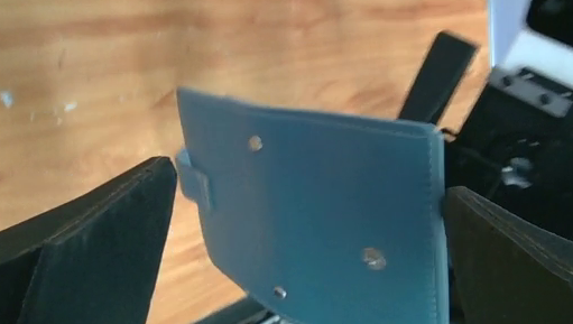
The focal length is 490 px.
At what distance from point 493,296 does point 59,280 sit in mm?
92

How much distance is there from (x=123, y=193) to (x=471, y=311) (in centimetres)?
9.4

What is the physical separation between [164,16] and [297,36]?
142 millimetres

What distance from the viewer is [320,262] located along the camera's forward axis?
196 mm

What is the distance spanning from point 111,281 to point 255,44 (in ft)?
1.174

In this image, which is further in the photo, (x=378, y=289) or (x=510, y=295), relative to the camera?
(x=378, y=289)

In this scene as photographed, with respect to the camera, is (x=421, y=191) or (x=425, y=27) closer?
(x=421, y=191)

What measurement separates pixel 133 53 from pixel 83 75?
1.68 inches

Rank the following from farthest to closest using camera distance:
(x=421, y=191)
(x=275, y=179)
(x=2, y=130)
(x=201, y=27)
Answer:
(x=201, y=27)
(x=2, y=130)
(x=275, y=179)
(x=421, y=191)

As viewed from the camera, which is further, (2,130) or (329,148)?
(2,130)

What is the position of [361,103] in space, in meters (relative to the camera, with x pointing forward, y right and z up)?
(0.550, 0.087, 0.067)

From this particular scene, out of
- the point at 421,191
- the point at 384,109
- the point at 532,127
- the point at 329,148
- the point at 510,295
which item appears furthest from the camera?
the point at 384,109

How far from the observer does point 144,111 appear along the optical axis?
397mm

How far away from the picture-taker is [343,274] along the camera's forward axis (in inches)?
7.41

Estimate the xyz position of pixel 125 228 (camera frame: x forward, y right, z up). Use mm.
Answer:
(132, -43, -17)

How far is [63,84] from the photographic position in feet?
1.171

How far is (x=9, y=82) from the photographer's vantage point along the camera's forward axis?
336mm

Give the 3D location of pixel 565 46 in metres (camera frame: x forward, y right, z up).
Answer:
(0.230, 0.139, 0.057)

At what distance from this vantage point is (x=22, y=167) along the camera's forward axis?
35.0 cm

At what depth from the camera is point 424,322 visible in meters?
0.164

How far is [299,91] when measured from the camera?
0.493 m

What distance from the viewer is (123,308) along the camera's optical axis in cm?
13.6

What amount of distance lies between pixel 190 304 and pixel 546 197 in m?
0.325
